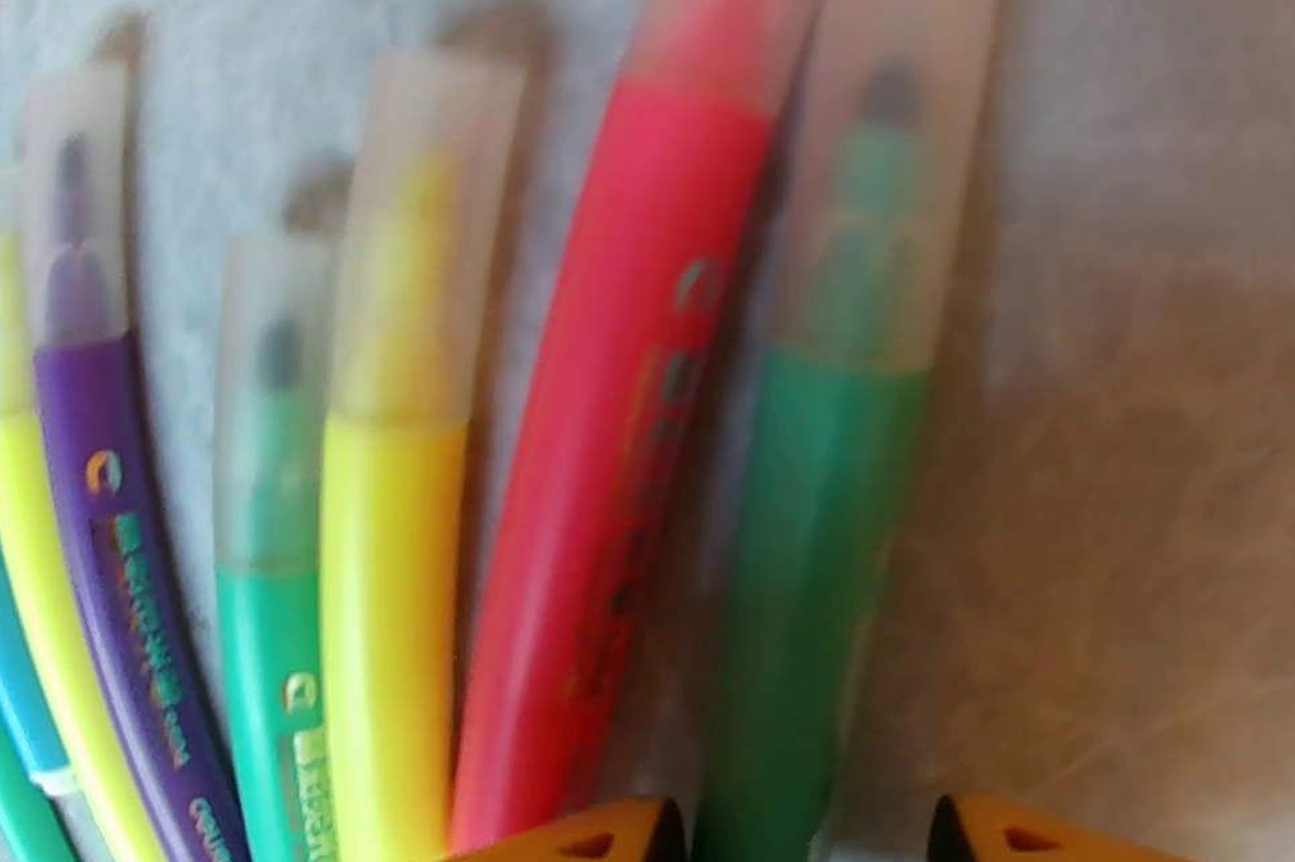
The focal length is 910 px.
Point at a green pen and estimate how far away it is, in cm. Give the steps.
Pixel: (910, 15)
Opposite edges: (750, 459), (909, 487)
Size in pixels = √((909 − 750)² + (487 − 459)²) = 161 px
Actual size ≈ 1.5 cm
Depth = focal length × actual size ÷ size in pixels = 910 × 1.5 ÷ 161 = 8.5 cm
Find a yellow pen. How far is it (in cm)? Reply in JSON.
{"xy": [442, 112], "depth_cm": 8.7}
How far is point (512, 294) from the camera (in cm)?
9.1
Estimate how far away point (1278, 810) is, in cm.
9.2
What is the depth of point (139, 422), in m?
0.096
